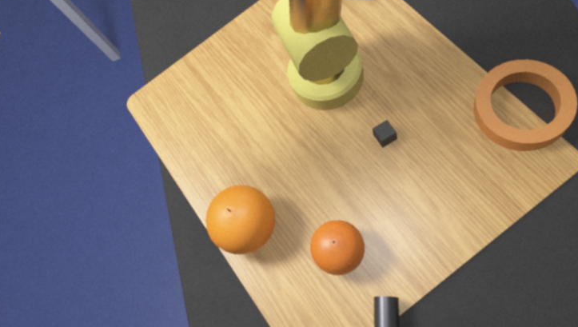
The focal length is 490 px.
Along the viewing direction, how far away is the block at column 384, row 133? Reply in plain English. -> The range from the camera to the block at column 384, row 133 is 23.6 inches.
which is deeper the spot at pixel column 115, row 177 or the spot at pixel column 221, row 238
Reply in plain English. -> Between the spot at pixel column 115, row 177 and the spot at pixel column 221, row 238, the greater distance from the camera belongs to the spot at pixel column 115, row 177.
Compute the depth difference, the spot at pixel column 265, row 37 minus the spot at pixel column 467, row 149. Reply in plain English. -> The depth offset of the spot at pixel column 265, row 37 relative to the spot at pixel column 467, row 149 is 4.9 inches.
